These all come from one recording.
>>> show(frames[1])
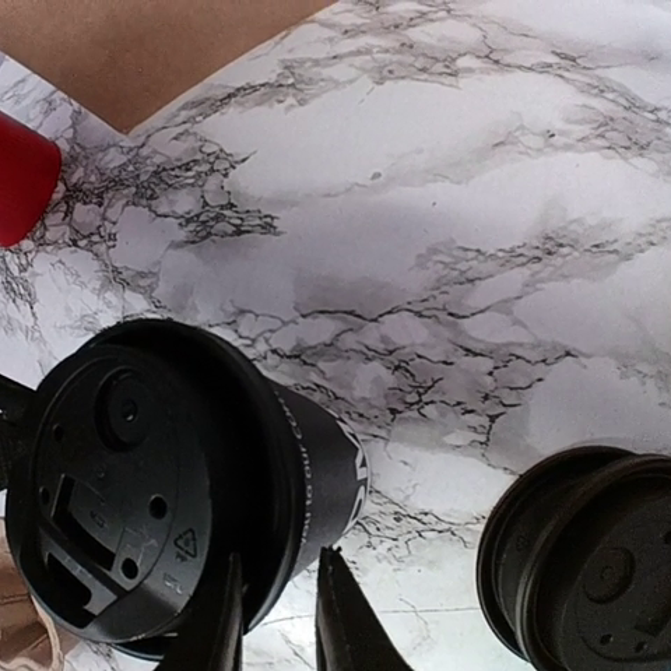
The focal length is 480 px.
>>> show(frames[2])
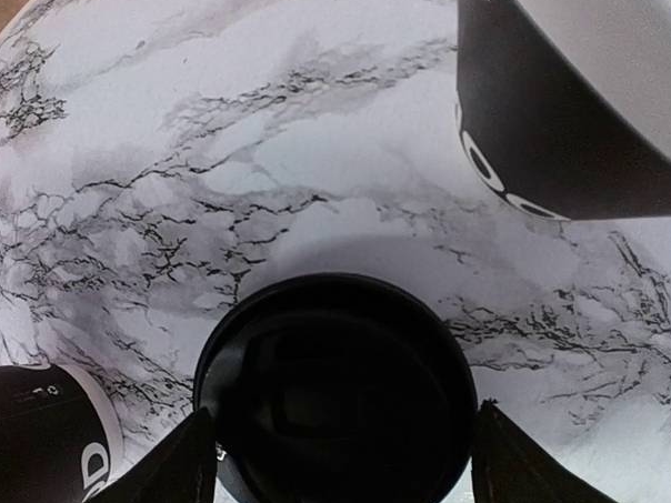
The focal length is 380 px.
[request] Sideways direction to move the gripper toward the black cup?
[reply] left
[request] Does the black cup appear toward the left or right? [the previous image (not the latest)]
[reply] left
